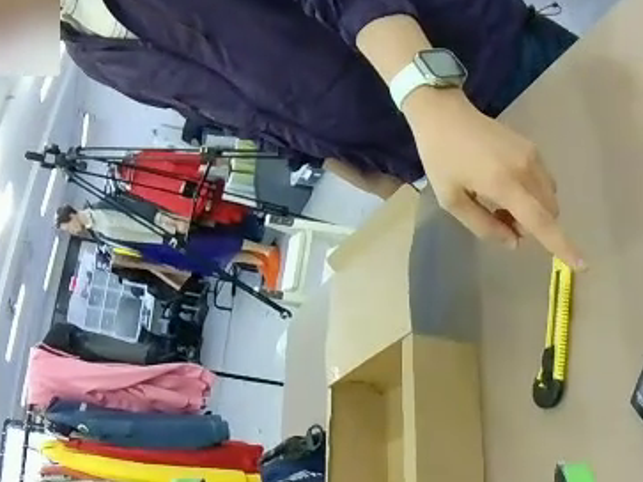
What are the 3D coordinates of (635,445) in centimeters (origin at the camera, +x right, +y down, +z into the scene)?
(24.8, 16.0, 44.8)

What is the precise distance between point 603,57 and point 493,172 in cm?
24.8

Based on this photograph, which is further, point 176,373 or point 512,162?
point 176,373

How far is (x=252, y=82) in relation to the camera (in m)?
0.821

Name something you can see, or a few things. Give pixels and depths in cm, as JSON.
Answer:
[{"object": "open box", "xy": [413, 420], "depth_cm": 62.8}]

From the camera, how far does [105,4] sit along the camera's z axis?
0.789 meters

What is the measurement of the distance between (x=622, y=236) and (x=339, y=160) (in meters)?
0.514

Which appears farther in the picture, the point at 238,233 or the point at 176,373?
the point at 238,233

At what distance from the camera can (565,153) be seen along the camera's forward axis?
2.034ft

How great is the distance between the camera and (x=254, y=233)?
4664mm

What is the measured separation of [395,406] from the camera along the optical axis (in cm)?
84.5

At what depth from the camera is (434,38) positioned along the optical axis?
2.614 ft

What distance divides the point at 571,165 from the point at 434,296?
275 millimetres

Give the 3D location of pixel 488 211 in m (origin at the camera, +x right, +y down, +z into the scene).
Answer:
(0.127, -0.024, 0.481)

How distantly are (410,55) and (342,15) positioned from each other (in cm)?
9.3

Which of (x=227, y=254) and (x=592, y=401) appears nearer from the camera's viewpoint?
(x=592, y=401)

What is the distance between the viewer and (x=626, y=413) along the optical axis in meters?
0.467

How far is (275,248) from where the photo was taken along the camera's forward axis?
4.725m
